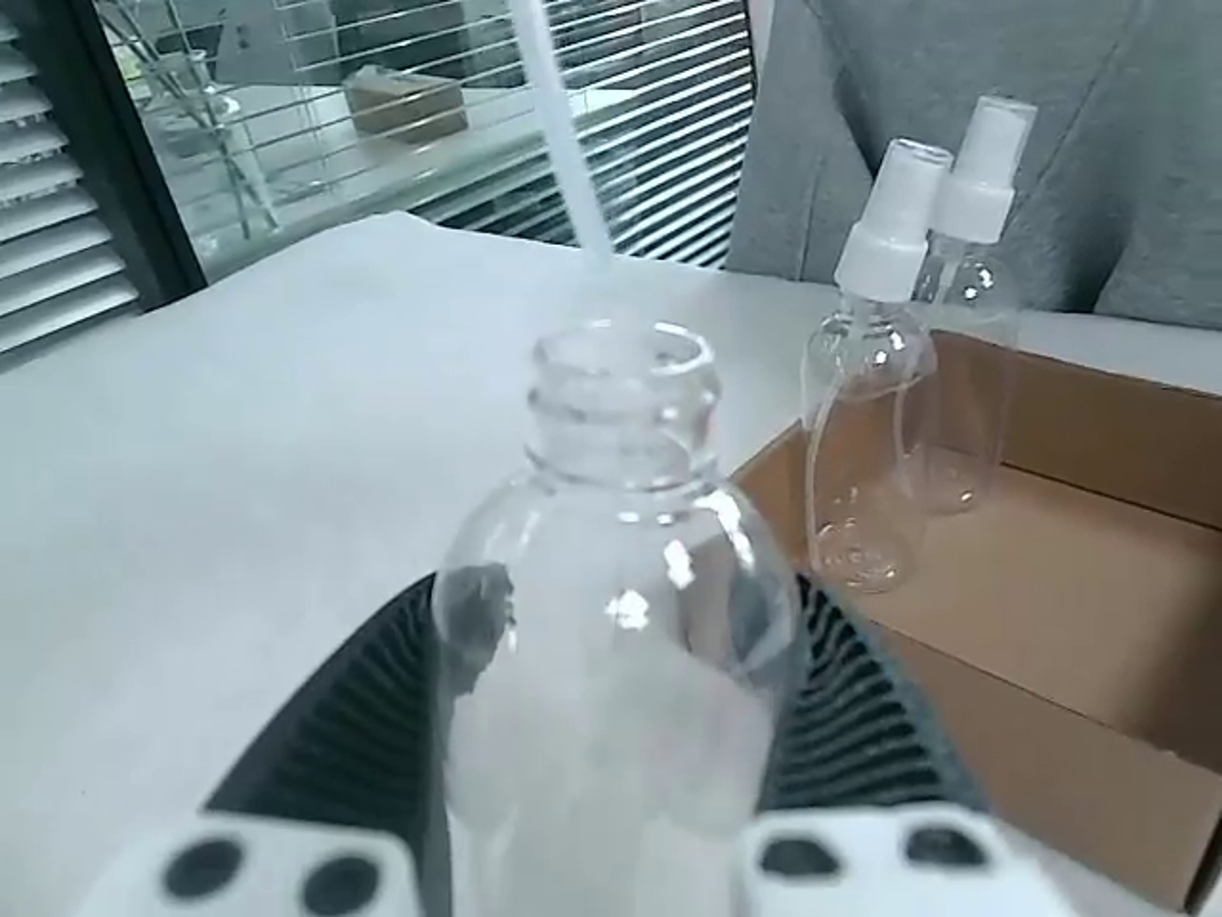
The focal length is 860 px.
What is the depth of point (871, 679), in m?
0.10
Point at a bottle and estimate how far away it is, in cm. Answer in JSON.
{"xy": [617, 602], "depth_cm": 10.5}
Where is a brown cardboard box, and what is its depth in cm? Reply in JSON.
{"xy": [1054, 621], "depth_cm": 28.2}
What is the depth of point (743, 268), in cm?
55.0
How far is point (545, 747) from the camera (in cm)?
10.5
